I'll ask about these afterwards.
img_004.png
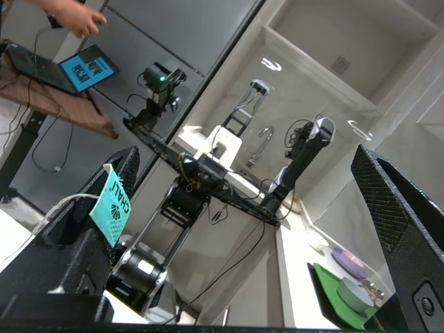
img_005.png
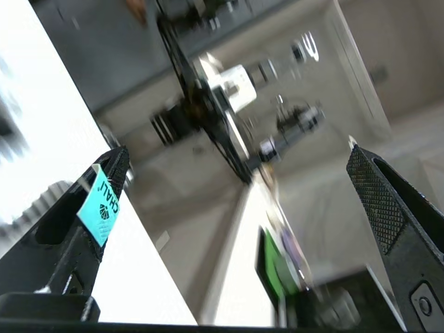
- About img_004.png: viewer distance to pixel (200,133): 1.9 metres.
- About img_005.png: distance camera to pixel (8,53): 0.3 metres.
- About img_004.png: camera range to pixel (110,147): 1.5 metres.
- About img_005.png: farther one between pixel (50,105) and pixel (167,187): Pixel (167,187).
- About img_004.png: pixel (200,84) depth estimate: 1.5 metres.
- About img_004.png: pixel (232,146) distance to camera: 1.3 metres.
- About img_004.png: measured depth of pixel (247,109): 1.4 metres.
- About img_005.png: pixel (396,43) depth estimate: 1.8 metres.
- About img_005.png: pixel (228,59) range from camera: 1.8 metres.
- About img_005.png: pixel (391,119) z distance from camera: 1.8 metres.
